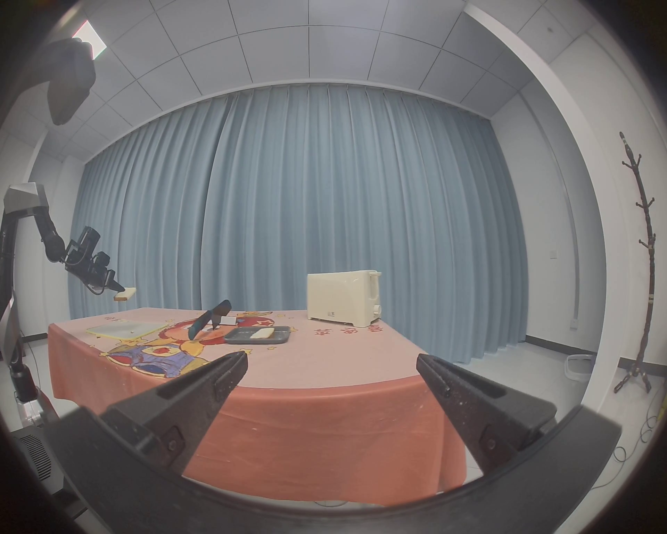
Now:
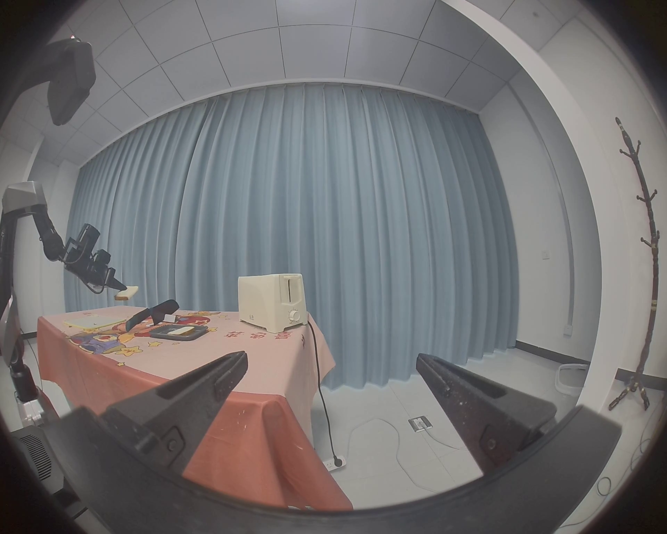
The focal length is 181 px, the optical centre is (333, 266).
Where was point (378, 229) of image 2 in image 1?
[407, 229]
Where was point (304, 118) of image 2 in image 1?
[330, 119]
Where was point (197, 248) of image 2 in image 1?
[224, 246]
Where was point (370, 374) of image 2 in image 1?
hidden
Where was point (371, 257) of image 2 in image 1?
[400, 256]
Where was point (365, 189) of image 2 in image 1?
[393, 191]
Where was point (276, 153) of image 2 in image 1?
[306, 152]
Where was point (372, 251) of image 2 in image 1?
[402, 251]
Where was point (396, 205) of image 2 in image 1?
[422, 207]
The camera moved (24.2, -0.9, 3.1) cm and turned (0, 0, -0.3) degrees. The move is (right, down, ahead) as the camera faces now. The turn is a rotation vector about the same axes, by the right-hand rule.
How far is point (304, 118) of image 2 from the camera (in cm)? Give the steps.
In image 1: (330, 119)
Lens distortion: too large to triangulate
Depth by eye ~ 131.6 cm
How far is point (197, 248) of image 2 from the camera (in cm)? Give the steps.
In image 1: (224, 246)
Lens distortion: too large to triangulate
Depth by eye ~ 119.8 cm
